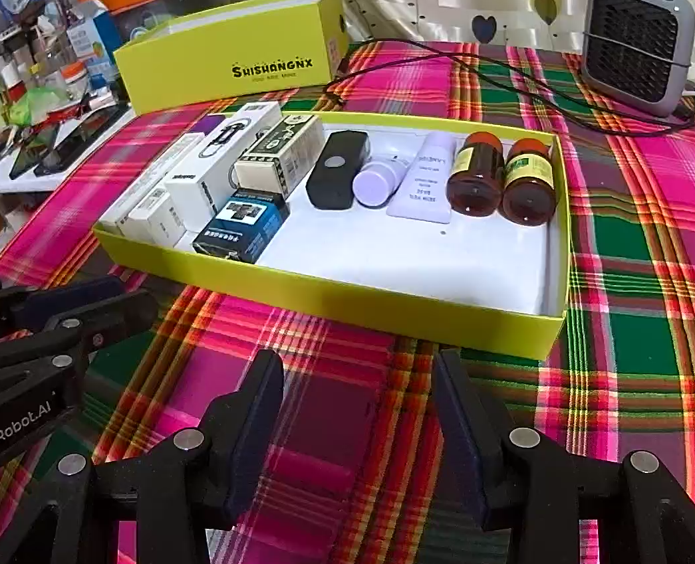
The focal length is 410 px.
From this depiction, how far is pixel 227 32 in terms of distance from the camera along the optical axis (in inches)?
14.63

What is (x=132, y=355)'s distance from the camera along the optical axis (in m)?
0.209

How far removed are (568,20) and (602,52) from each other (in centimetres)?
28.6

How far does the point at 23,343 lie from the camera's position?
0.332 ft

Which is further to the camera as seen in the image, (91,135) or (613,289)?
(91,135)

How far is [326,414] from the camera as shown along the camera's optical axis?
0.173 m

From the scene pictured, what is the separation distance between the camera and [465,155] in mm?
227

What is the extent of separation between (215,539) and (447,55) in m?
0.470

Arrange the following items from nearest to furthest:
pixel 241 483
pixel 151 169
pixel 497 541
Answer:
pixel 241 483
pixel 497 541
pixel 151 169

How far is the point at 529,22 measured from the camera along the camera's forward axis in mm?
520

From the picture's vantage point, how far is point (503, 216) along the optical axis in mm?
232

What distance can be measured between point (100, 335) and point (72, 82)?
2.293 ft

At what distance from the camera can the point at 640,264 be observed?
19.5cm

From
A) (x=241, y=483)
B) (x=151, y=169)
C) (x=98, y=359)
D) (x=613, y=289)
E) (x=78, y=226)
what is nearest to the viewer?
(x=241, y=483)

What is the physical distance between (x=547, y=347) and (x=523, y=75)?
1.156ft

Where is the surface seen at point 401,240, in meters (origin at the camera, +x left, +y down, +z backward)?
(-0.031, -0.024, -0.231)

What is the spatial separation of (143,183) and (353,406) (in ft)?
0.676

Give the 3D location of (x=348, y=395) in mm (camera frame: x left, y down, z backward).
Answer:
(0, 50, -177)

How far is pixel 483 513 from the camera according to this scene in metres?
0.067

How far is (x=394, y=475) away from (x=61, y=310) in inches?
6.24

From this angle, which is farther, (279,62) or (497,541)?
(279,62)

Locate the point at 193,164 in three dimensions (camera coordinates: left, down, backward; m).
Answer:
(0.099, -0.073, -0.241)

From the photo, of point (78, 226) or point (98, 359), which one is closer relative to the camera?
point (98, 359)
